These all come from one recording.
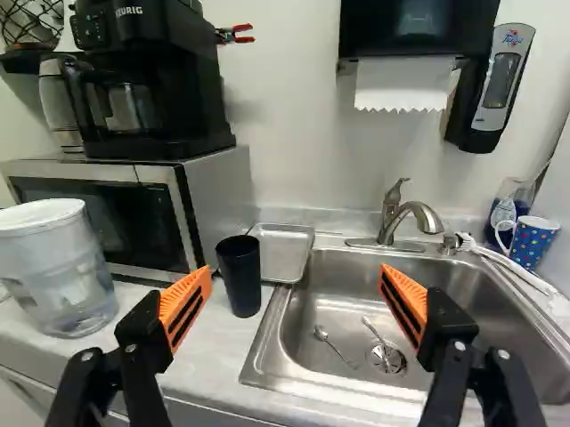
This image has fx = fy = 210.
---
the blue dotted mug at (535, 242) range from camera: 55.5 centimetres.
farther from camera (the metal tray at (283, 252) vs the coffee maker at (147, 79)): The metal tray.
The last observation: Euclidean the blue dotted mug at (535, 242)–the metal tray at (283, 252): 70.4 centimetres.
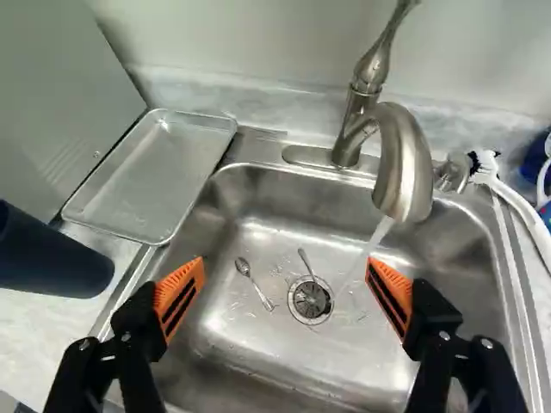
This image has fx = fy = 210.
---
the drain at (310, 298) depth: 51.1 centimetres.
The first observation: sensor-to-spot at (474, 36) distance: 38.9 centimetres.
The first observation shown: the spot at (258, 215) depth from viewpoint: 85.4 centimetres.
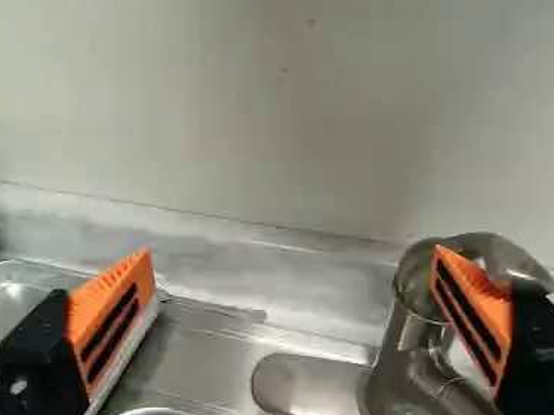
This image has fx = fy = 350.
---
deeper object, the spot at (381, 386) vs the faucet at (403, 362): The spot at (381, 386).
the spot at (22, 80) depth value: 33.8 centimetres.
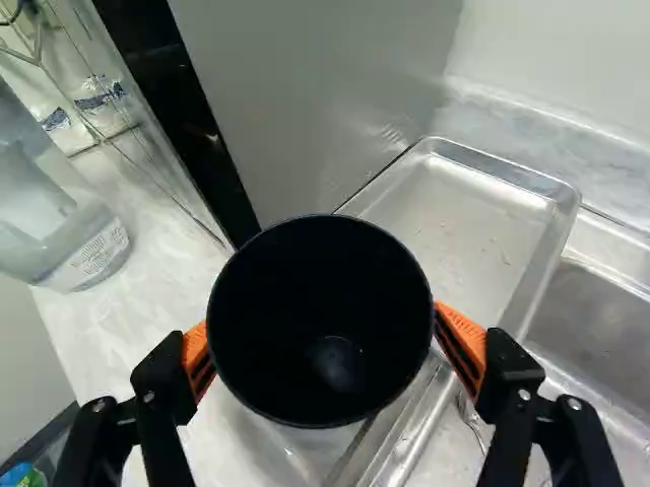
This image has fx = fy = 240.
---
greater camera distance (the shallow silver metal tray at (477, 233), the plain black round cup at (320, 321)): The shallow silver metal tray.
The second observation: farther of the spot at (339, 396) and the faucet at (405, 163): The spot at (339, 396).
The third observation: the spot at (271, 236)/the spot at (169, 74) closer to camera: The spot at (169, 74).
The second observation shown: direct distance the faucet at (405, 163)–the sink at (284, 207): 35.5 centimetres.
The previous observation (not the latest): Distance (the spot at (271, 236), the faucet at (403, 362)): 16.9 centimetres.
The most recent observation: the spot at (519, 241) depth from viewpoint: 30.3 centimetres.
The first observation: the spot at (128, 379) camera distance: 9.0 centimetres.
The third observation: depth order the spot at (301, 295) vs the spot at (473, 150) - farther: The spot at (301, 295).
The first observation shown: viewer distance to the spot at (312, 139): 72.6 centimetres.
